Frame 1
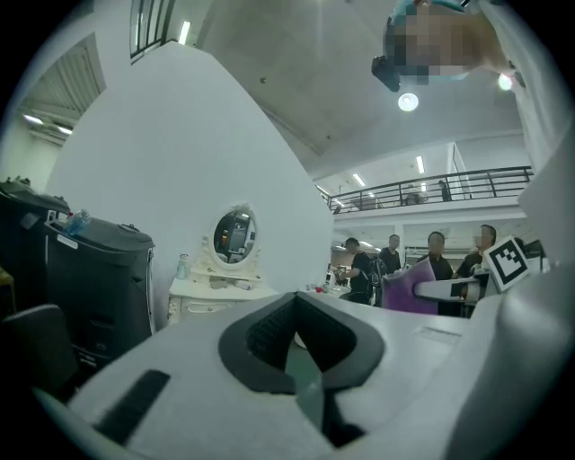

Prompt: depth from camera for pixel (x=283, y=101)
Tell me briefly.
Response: Around 362 cm.

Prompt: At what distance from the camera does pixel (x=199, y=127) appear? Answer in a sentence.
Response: It's 113 cm away.

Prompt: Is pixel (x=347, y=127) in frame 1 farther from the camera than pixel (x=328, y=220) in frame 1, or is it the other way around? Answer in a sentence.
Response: Pixel (x=347, y=127) in frame 1 sits farther back.

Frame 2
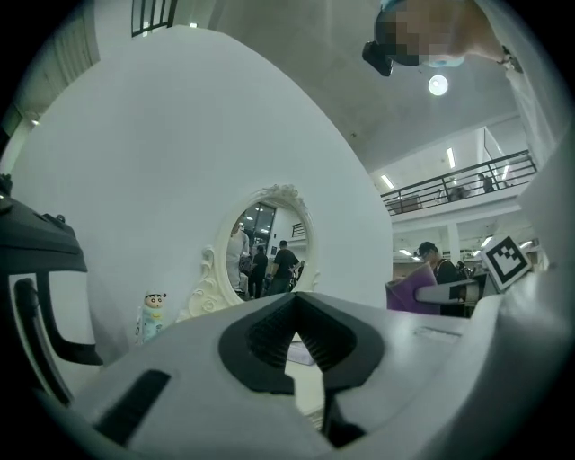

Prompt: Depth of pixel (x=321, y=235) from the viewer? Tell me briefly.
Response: About 85 cm.

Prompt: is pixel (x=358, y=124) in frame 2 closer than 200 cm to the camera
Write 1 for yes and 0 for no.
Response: 0

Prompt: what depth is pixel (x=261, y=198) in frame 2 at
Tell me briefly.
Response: Depth: 67 cm.

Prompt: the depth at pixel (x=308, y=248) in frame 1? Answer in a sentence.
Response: It's 212 cm away.

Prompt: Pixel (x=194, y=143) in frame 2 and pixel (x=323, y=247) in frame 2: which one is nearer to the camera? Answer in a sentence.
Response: Pretty sure it's pixel (x=194, y=143) in frame 2.

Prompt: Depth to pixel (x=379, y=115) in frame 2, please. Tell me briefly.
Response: 305 cm, roughly.

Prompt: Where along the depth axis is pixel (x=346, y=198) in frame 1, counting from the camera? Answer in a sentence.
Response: It's 491 cm away.

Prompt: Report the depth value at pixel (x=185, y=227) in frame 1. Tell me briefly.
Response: 108 cm.

